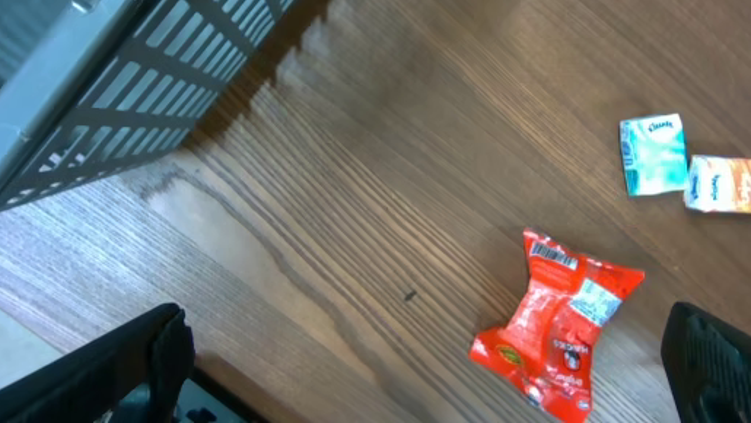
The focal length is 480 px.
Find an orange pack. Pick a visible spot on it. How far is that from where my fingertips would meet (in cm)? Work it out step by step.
Where the fingertips would meet: at (423, 329), depth ≈ 9.5 cm
Orange pack: at (535, 350), depth ≈ 41.9 cm
Ahead = object depth - fingertip depth = 41.9 - 9.5 = 32.4 cm
Right of the fingertips ≈ 9.6 cm
Down from the fingertips ≈ 13.4 cm
Total distance = √(ahead² + right² + down²) = √(32.4² + 9.6² + 13.4²) = 36.4 cm
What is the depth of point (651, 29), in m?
0.47
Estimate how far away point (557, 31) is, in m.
0.46
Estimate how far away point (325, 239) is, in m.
0.43
